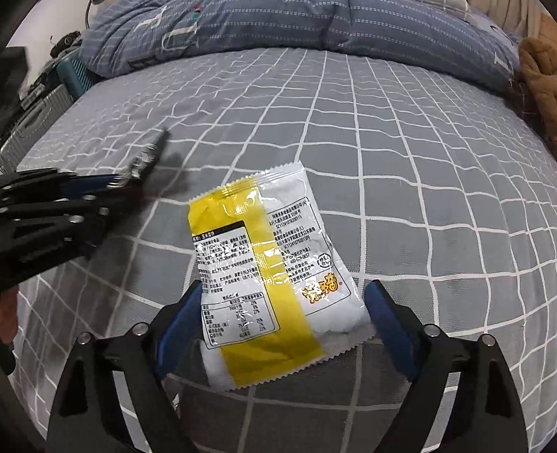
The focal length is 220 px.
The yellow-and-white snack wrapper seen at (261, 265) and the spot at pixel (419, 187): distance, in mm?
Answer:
131 millimetres
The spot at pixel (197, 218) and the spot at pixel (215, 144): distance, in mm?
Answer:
99 millimetres
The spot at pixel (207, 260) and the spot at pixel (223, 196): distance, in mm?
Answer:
38 millimetres
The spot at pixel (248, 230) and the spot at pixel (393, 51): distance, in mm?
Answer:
577 millimetres
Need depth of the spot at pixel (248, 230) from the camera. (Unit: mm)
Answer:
121 millimetres
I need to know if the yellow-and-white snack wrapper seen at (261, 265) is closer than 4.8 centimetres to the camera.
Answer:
no
